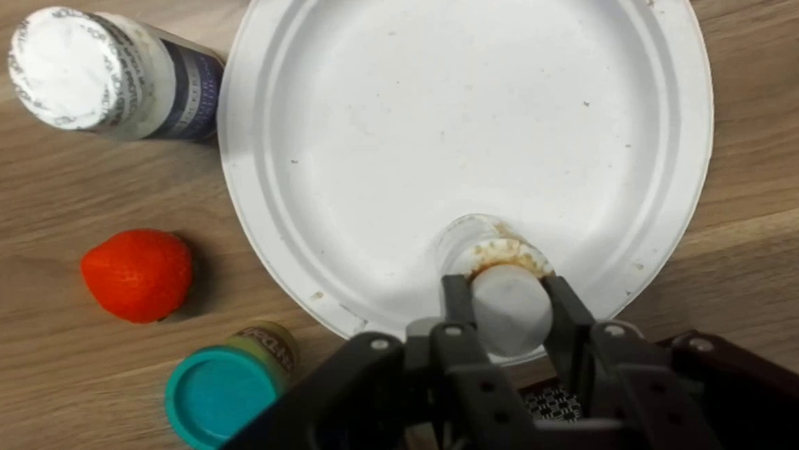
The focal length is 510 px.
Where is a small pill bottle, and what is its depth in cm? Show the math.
Position in the image: (118, 81)
Endpoints: (104, 135), (124, 17)
Span in the image = √((124 - 104)² + (135 - 17)²) = 120 px
True span ≈ 4.3 cm
Distance from the camera = focal length · true span / span in the image = 510 · 4.3 / 120 = 18.3 cm
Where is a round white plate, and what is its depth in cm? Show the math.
Position in the image: (428, 105)
Endpoints: (223, 163), (707, 163)
Span in the image = 707 - 223 = 484 px
True span ≈ 21.8 cm
Distance from the camera = focal length · true span / span in the image = 510 · 21.8 / 484 = 23.0 cm
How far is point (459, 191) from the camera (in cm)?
24.9
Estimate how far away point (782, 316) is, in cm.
25.3
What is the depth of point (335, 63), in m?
0.239
